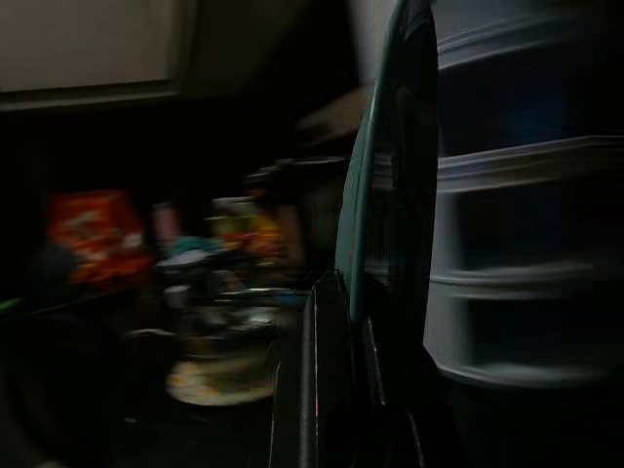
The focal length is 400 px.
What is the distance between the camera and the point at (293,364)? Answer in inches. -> About 3 inches.
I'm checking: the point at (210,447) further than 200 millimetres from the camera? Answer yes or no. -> Yes
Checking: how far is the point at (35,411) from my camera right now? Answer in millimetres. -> It's about 816 millimetres away.
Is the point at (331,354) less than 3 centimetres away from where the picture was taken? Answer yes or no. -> No
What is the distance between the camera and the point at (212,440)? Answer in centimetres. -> The depth is 36 centimetres.
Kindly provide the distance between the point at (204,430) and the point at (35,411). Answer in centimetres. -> It comes to 66 centimetres.
